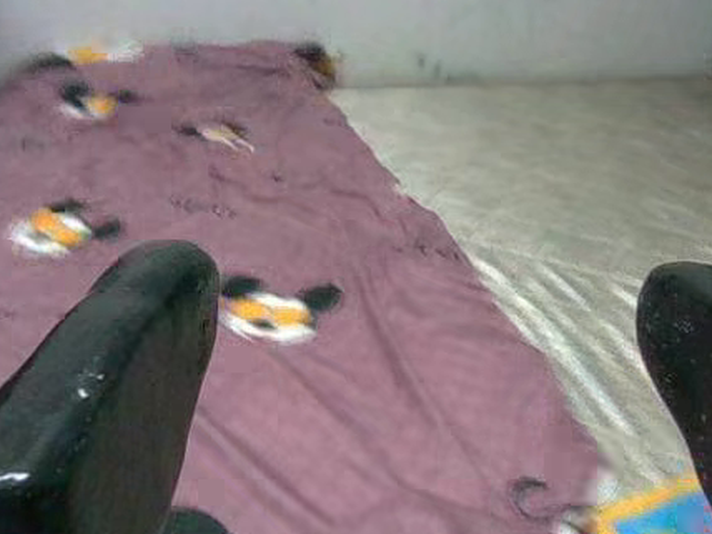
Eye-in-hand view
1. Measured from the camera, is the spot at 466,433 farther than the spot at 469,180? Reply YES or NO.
NO
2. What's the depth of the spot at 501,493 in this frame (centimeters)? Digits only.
53.0
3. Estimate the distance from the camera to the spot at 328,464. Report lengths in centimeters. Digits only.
54.7
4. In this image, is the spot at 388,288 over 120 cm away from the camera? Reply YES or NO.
NO
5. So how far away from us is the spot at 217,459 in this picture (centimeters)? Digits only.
55.0
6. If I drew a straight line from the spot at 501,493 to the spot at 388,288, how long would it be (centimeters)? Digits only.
29.6
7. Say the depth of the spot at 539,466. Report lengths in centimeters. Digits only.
55.2
